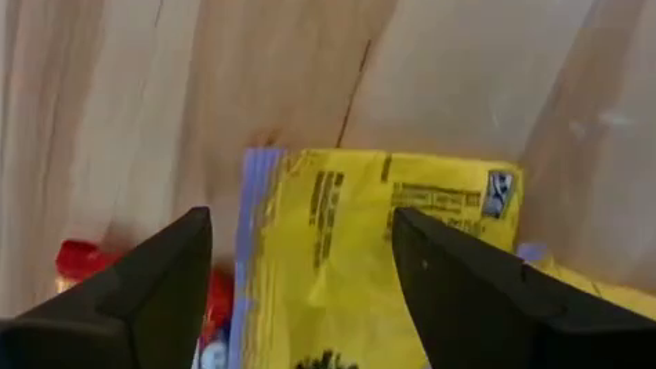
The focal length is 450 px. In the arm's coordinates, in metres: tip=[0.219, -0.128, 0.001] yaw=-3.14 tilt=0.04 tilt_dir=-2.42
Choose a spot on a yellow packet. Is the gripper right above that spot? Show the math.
Yellow packet: pixel (370, 256)
Where the gripper would land: (303, 220)
Error right in the image ≈ 0.017 m
Error up in the image ≈ -0.009 m
Image right, in the arm's axes = (cos(yaw), sin(yaw)) = (cos(-3.14), sin(-3.14)) = (-1.000, -0.002)
Image up, in the arm's axes = (-sin(yaw), cos(yaw)) = (0.002, -1.000)
Move = error right × image right + error up × image up = 0.017 × (-1.000, -0.002) + (-0.009) × (0.002, -1.000) = (-0.017, 0.009) m
Goal = tip + move = (0.219, -0.128) + (-0.017, 0.009) = (0.202, -0.119) m
Length of the move = √((-0.017)² + 0.009²) = 0.019 m
Lined up (within 0.02 m)? 0.019 < 0.02, so yes
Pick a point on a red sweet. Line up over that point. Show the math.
Red sweet: pixel (82, 260)
Where the gripper would land: (303, 220)
Error right in the image ≈ -0.059 m
Error up in the image ≈ -0.014 m
Image right, in the arm's axes = (cos(yaw), sin(yaw)) = (cos(-3.14), sin(-3.14)) = (-1.000, -0.002)
Image up, in the arm's axes = (-sin(yaw), cos(yaw)) = (0.002, -1.000)
Move = error right × image right + error up × image up = -0.059 × (-1.000, -0.002) + (-0.014) × (0.002, -1.000) = (0.059, 0.014) m
Goal = tip + move = (0.219, -0.128) + (0.059, 0.014) = (0.278, -0.114) m
Length of the move = √(0.059² + 0.014²) = 0.061 m
Lined up before the move (within 0.02 m)? 0.061 ≥ 0.02, so no
